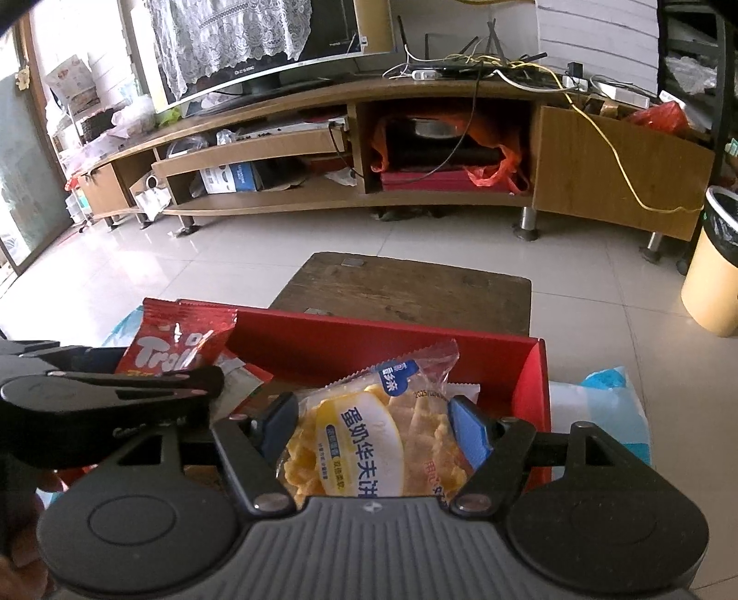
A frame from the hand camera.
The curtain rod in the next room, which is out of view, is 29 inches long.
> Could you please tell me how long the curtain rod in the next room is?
The curtain rod is 29 inches long.
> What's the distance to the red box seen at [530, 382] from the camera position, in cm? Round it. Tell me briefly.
Depth: 19 centimetres.
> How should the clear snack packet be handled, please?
Gently, without crushing it.
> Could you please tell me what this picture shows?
A black gripper is positioned around a packaged waffle snack in a red box, with a cluttered TV stand in the background.
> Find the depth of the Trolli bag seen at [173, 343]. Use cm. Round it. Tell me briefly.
19 centimetres or so.
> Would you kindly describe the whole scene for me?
In a tiled room, a black gripper reaches towards a clear-wrapped snack in an open red box, with a red snack bag beside it. Behind the box are a low wooden surface and a long wooden TV stand holding a partly lace-covered television, cables and assorted items. A yellowish bin with a black liner stands on the right.
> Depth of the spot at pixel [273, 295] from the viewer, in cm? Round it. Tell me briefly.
The spot at pixel [273, 295] sits about 78 centimetres away.
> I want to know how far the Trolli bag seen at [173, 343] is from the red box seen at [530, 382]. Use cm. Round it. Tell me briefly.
22 centimetres or so.
